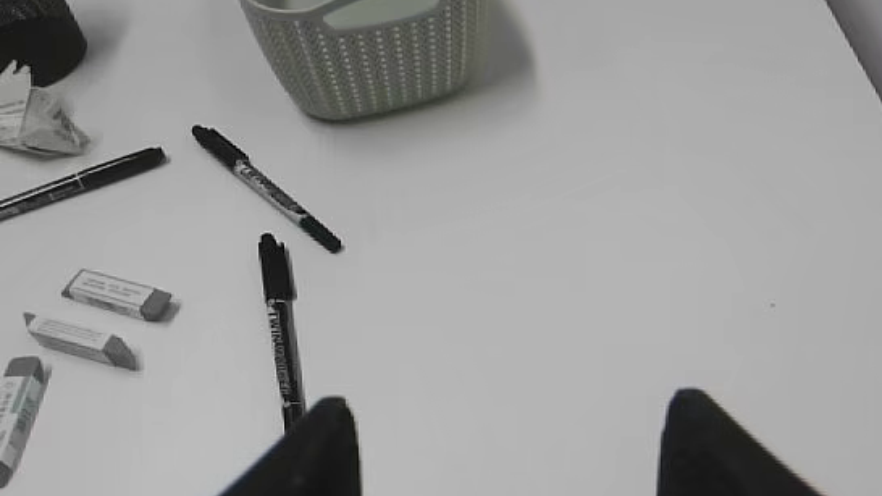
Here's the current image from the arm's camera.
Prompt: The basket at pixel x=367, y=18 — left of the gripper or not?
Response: yes

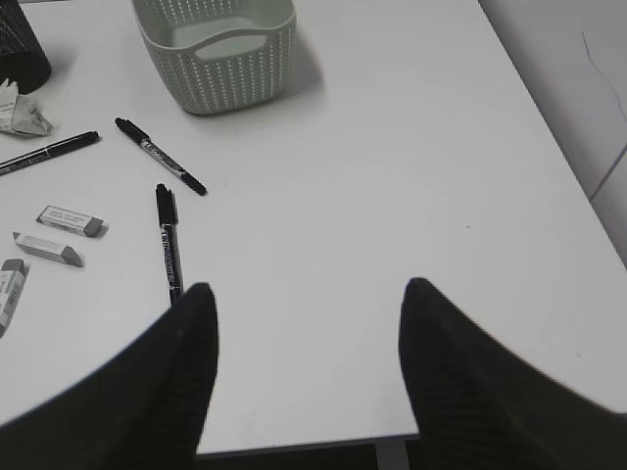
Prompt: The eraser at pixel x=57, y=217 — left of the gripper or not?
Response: yes

